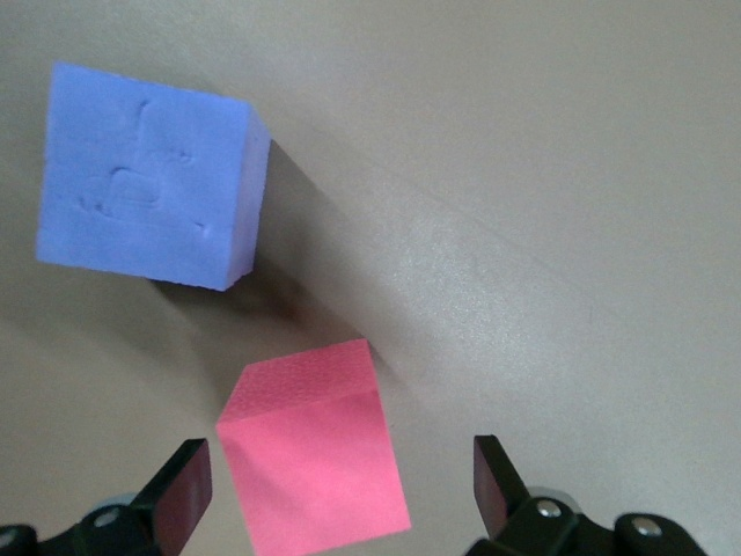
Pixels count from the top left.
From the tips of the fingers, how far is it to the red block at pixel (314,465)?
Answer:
around 16 mm
